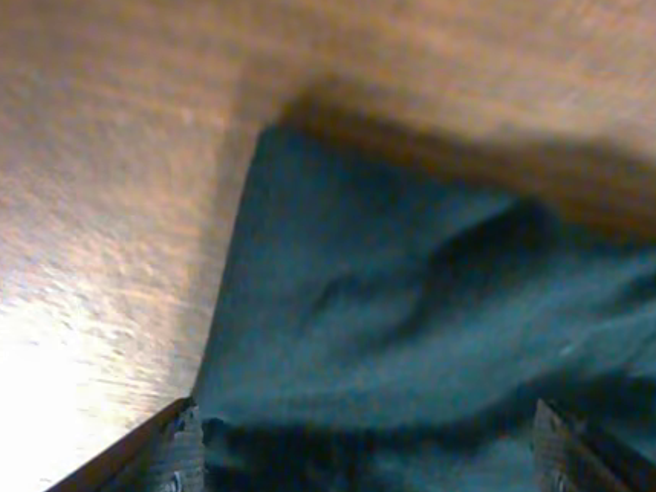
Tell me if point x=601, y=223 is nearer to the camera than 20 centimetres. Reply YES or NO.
YES
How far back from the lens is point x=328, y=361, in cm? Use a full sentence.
From the viewpoint of this photo, point x=328, y=361 is 12.6 centimetres away.
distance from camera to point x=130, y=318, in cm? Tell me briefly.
The picture puts point x=130, y=318 at a depth of 13.5 centimetres.
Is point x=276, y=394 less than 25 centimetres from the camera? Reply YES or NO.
YES
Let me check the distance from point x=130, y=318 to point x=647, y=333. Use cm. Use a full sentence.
In the real scene, point x=130, y=318 and point x=647, y=333 are separated by 13.7 centimetres, point to point.
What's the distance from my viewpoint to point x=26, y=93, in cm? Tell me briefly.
The distance from the camera to point x=26, y=93 is 11.6 centimetres.
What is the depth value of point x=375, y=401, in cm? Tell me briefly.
Point x=375, y=401 is at a depth of 13.4 centimetres.
